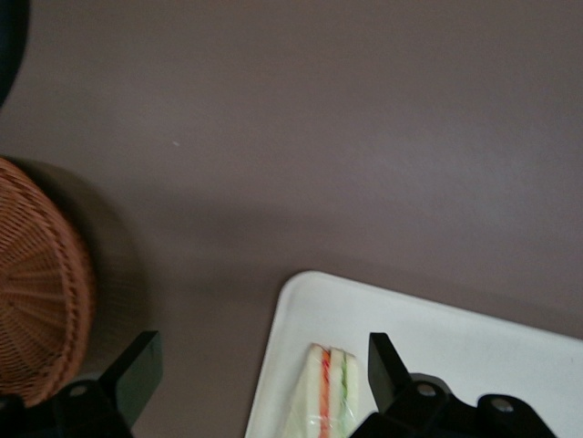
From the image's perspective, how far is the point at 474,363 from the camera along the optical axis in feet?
1.12

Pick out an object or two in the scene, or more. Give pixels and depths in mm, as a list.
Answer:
- sandwich (326, 394): 348 mm
- tray (474, 347): 339 mm

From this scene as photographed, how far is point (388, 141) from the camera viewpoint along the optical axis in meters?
0.33

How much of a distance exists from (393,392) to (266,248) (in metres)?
0.25

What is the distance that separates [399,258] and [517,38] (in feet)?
0.72

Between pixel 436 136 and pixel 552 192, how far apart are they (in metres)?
0.12

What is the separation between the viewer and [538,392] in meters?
0.34

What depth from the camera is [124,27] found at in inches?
13.46

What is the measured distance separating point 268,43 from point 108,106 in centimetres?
17.0

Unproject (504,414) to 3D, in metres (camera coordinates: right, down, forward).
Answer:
(0.055, 0.049, 0.091)

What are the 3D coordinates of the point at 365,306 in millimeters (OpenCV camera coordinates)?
(70, 80, 344)

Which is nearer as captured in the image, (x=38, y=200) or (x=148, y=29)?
(x=38, y=200)

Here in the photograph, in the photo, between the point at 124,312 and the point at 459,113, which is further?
the point at 124,312

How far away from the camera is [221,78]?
0.34 m

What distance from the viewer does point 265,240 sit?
350 millimetres

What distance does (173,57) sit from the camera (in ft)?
1.12

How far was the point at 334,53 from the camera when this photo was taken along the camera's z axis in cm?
32.5

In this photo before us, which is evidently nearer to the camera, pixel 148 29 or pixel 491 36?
pixel 491 36
